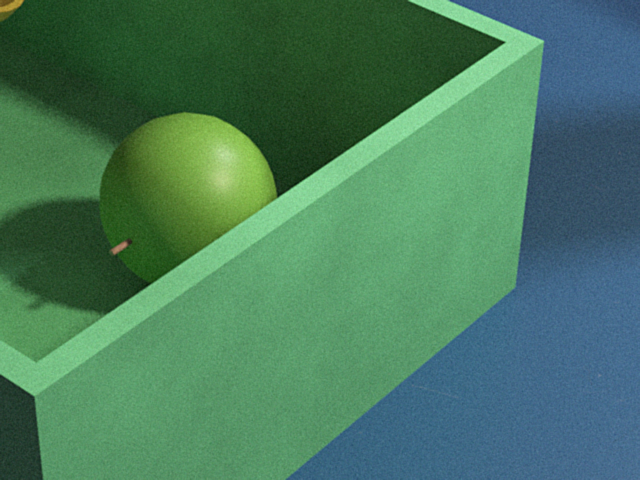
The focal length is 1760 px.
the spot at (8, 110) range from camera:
82.6 cm
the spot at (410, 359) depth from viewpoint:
68.5 cm
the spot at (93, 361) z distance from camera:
51.7 cm
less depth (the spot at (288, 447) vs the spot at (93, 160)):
the spot at (288, 447)
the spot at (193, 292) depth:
54.4 cm
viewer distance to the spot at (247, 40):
75.7 cm
